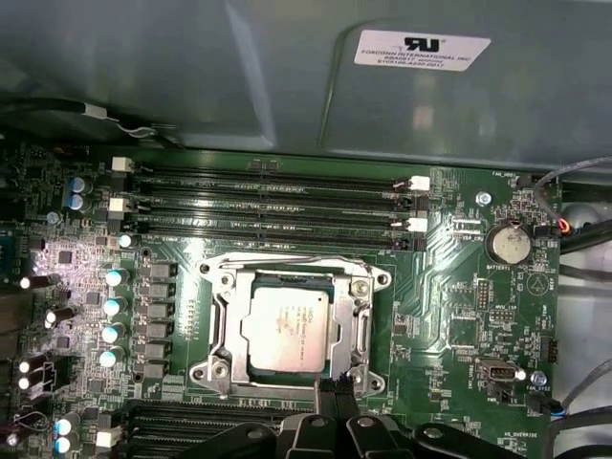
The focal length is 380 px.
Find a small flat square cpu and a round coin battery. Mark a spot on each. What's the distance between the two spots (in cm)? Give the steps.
Small flat square cpu: pixel (289, 328), depth: about 19.2 cm
Round coin battery: pixel (507, 244), depth: about 19.7 cm
Difference across the image: about 12.1 cm
Depth difference = 19.7 - 19.2 = 0.5 cm
Total distance = sqrt(difference across the image^2 + depth difference^2) = sqrt(12.1^2 + 0.5^2) = 12.1 cm
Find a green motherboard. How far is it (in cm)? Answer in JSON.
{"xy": [449, 316], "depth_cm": 20.2}
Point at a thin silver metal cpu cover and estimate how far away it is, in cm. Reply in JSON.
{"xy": [362, 308], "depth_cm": 19.5}
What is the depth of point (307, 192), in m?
0.200
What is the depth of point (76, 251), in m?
0.199
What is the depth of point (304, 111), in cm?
14.1
